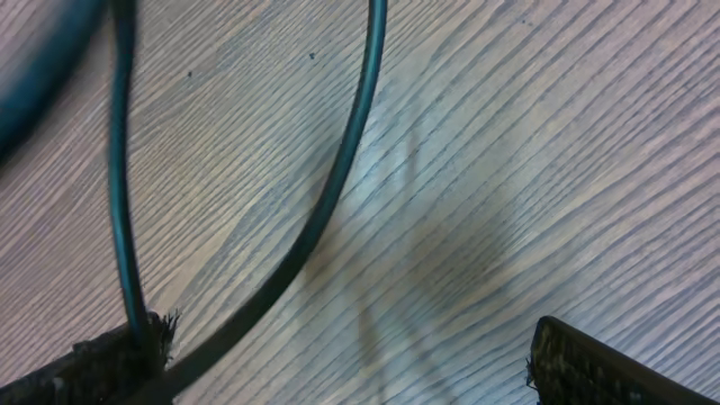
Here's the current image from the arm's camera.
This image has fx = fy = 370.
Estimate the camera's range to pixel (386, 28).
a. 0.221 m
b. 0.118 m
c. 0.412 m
a
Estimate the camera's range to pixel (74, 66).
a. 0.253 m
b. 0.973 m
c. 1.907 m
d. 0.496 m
a
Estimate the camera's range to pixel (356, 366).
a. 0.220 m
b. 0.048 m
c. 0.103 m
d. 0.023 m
a
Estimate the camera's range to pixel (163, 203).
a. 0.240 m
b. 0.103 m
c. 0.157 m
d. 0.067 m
a
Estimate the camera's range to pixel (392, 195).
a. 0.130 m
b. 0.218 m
b
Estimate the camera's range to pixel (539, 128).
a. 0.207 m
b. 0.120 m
a
